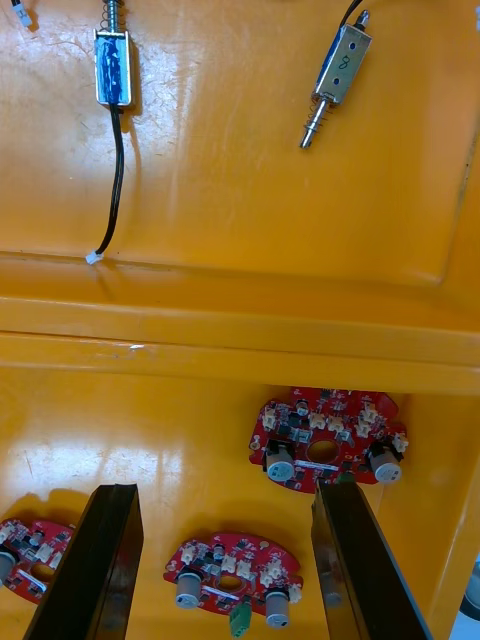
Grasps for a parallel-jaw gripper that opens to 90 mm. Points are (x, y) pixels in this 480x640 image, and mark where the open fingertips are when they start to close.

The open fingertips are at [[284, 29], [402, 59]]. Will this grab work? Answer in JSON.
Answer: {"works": true}

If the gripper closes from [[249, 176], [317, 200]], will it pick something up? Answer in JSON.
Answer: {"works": false, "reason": "misses"}

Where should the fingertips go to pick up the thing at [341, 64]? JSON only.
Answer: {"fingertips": [[290, 79], [358, 112]]}

